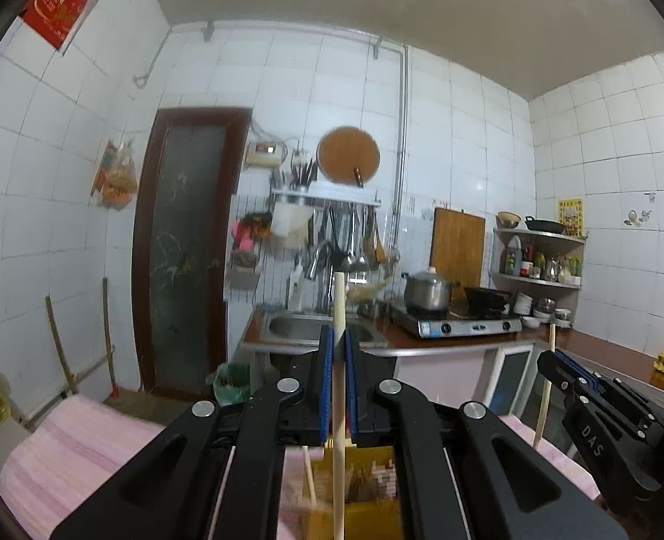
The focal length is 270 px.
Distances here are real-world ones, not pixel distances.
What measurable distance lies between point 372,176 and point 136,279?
157.2cm

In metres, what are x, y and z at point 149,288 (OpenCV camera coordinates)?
(-1.114, 0.114, 1.388)

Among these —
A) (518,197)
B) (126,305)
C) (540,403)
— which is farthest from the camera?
(518,197)

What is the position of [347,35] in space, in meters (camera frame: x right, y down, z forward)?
(0.094, -1.634, 1.370)

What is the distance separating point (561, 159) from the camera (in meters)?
1.458

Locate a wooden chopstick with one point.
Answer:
(338, 470)

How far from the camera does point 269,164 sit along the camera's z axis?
1.389 meters

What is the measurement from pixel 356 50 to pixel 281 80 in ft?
1.925

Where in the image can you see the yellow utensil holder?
(360, 528)

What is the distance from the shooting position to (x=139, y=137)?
1248 mm

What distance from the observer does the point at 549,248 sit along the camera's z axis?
1525 mm

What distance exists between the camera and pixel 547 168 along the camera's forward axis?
1.624 m

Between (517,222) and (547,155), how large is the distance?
79.7cm

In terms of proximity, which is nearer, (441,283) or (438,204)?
(441,283)

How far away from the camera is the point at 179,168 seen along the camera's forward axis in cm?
134.3

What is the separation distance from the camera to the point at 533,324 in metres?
1.418

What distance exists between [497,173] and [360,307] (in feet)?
4.742

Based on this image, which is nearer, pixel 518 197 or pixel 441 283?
pixel 441 283

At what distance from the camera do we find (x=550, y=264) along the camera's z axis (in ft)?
4.646
